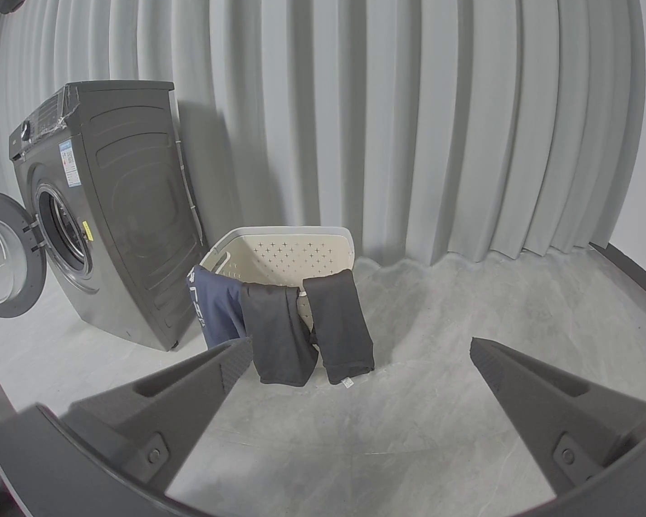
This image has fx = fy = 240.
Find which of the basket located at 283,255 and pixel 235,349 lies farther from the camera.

basket located at 283,255

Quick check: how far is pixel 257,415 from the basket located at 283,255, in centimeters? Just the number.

48.3

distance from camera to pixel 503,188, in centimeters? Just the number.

80.6

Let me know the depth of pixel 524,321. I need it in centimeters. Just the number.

71.2

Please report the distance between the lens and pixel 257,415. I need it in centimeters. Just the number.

60.0

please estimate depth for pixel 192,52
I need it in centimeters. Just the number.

65.5

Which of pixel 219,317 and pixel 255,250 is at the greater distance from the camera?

pixel 255,250

